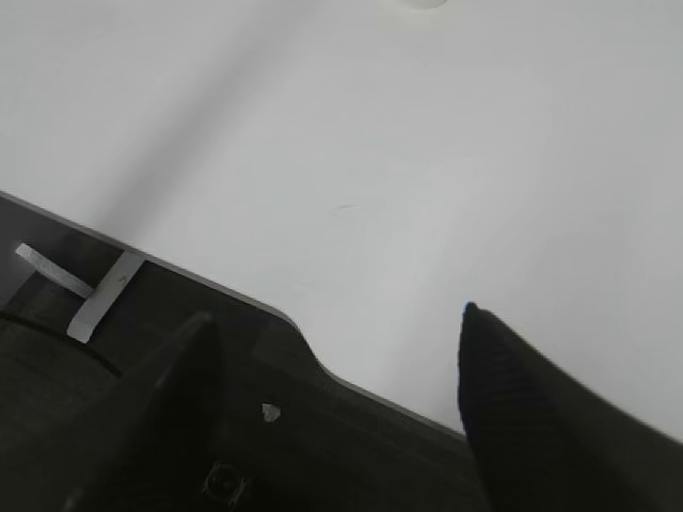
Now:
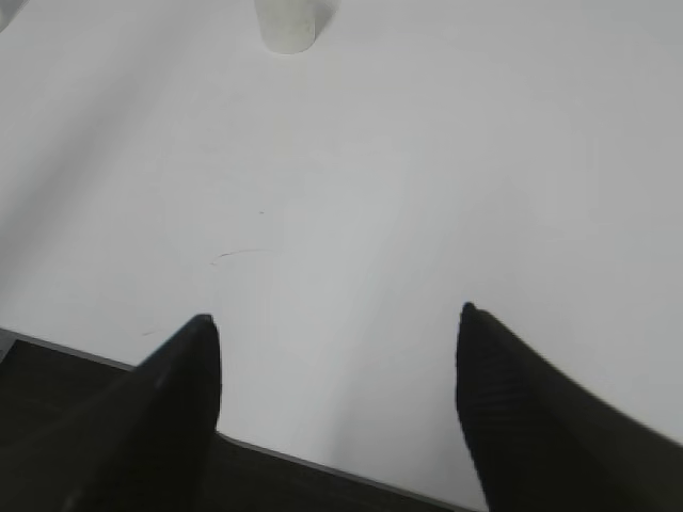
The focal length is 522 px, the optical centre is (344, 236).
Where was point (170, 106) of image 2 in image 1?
[304, 59]
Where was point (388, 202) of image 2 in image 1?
[515, 169]
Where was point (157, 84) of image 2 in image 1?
[293, 37]
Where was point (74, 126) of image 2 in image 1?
[216, 74]
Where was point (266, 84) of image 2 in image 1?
[398, 41]
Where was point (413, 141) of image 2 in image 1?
[548, 107]
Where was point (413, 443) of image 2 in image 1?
hidden
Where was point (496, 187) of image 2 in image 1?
[638, 162]
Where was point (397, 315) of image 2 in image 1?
[513, 284]
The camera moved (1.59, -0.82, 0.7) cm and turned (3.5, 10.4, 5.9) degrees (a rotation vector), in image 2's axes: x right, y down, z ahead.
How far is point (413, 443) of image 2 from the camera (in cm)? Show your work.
In image 1: hidden, so can't triangulate
Depth ≈ 31.7 cm
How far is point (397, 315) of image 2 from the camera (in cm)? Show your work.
In image 1: (513, 284)
Lens distortion: small
With the camera's turn undone = (513, 284) rotated by (-3.5, -10.4, -5.9) degrees = (419, 301)
Parallax in x = 419 - 397 = 22 px
Pixels from centre = 419 - 344 = 75 px
Depth = (focal length * move right - pixels from centre * move ahead) / parallax = (522 * 1.59 - 75 * 0.7) / 22 = (829.98 - 52.5) / 22 = 777.48 / 22 = 35.3 cm
